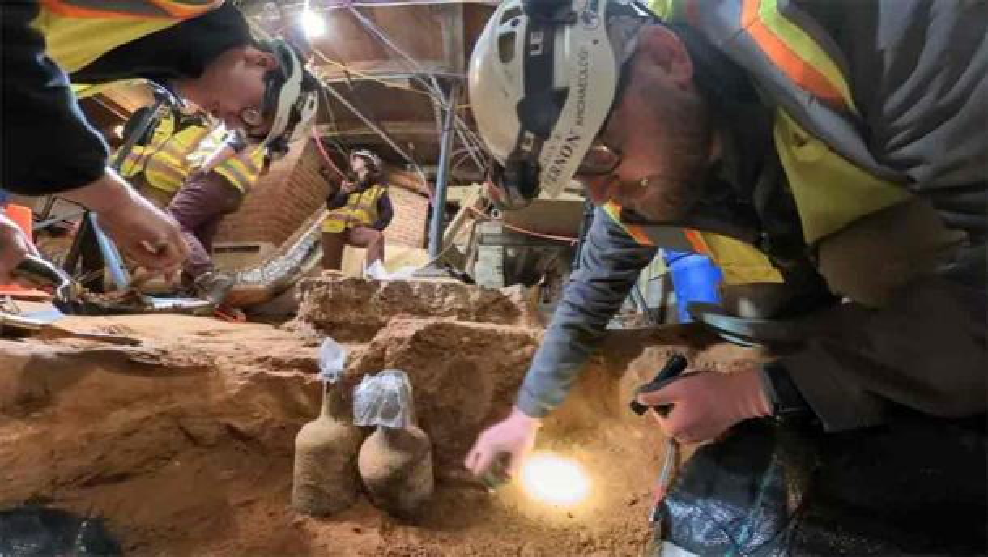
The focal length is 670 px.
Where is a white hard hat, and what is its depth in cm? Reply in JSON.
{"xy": [290, 96], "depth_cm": 159.2}
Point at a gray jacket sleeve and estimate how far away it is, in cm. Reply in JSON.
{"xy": [583, 313], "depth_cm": 135.9}
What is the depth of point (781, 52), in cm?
89.0
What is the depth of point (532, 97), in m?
0.987
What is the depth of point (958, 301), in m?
0.824
